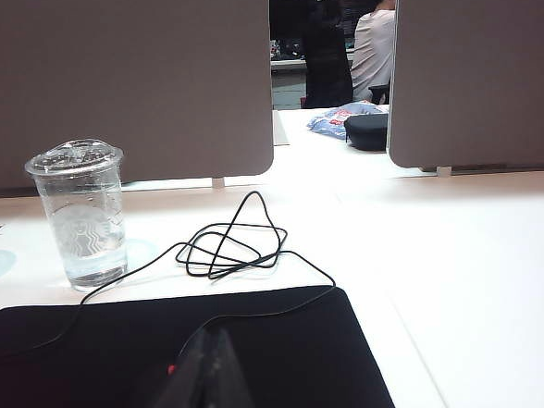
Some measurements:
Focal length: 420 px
Input: Must the jaws be moved left so they line up with the cup near column 76, row 177?
[A] Yes
[B] No
Output: A
Input: how far ahead of the gripper tips is the cup near column 76, row 177 along its axis
[A] 18.6 cm
[B] 29.4 cm
Output: B
